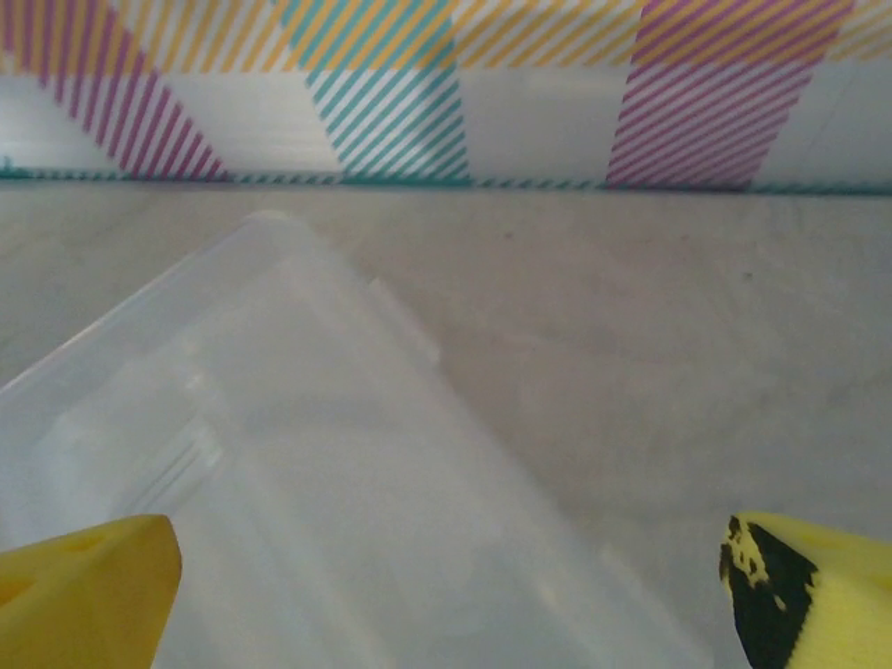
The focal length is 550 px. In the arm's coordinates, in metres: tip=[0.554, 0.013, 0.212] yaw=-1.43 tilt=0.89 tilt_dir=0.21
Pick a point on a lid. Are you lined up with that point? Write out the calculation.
Lid: at (279, 474)
Going straight down, the gripper lands at: (482, 570)
Error right in the picture ≈ -0.108 m
Error up in the picture ≈ 0.049 m
Picture right, in the arm's axes = (cos(yaw), sin(yaw)) = (cos(-1.43), sin(-1.43)) = (0.140, -0.990)
Picture up, in the arm's axes = (-sin(yaw), cos(yaw)) = (0.990, 0.140)
Move = error right × picture right + error up × picture up = -0.108 × (0.140, -0.990) + 0.049 × (0.990, 0.140) = (0.033, 0.114) m
New position = tip + move = (0.554, 0.013) + (0.033, 0.114) = (0.587, 0.127) m
Distance to move = √(0.033² + 0.114²) = 0.119 m
Lined up (within 0.02 m)? 0.119 ≥ 0.02, so no
